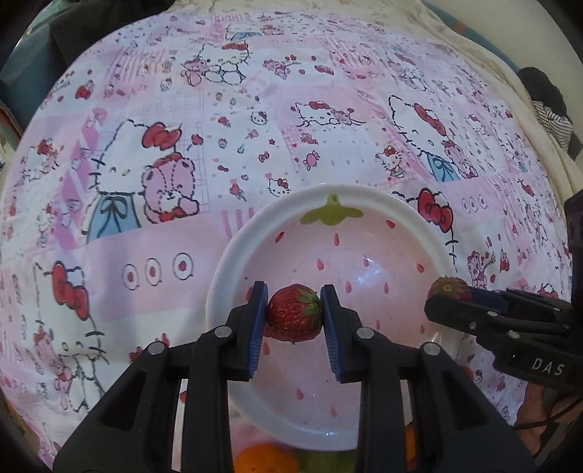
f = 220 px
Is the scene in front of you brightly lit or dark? Brightly lit
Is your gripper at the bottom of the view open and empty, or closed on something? Closed on something
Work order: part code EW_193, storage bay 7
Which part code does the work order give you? EW_193
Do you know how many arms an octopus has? Eight
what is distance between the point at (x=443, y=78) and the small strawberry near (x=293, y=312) ~564 mm
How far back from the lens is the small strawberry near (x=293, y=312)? ~99 mm
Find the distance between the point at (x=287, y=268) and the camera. ~158 mm
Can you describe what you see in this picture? A black gripper holds a small, round, dark red object over a pale round dish on a pink and white patterned tablecloth, with another black gripper at the right and some colourful round objects at the bottom edge.
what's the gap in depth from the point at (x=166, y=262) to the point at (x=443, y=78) ~195 mm
